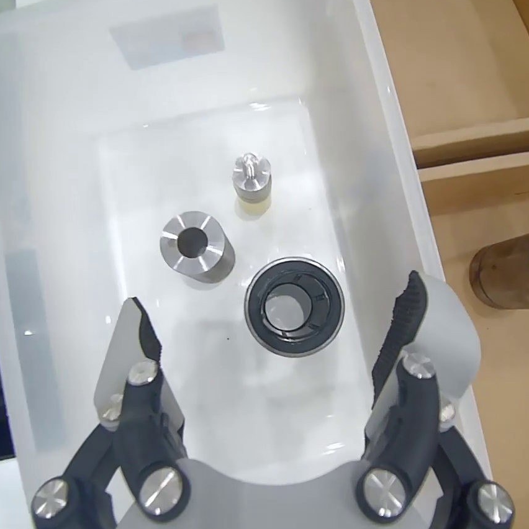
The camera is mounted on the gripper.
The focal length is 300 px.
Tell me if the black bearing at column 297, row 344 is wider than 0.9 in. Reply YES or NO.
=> YES
